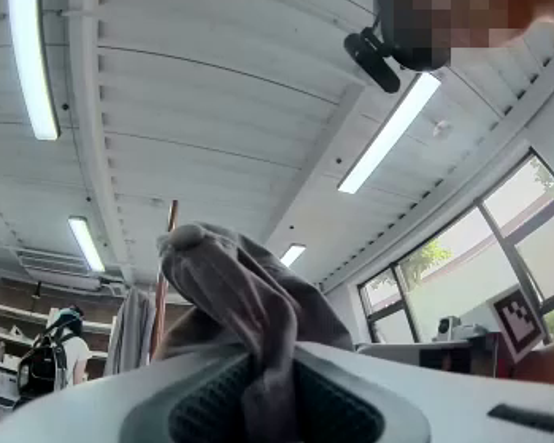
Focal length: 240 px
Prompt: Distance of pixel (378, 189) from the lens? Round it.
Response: 261 cm

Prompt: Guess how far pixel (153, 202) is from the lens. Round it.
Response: 235 cm

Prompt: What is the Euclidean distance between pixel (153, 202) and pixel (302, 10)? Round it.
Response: 215 cm

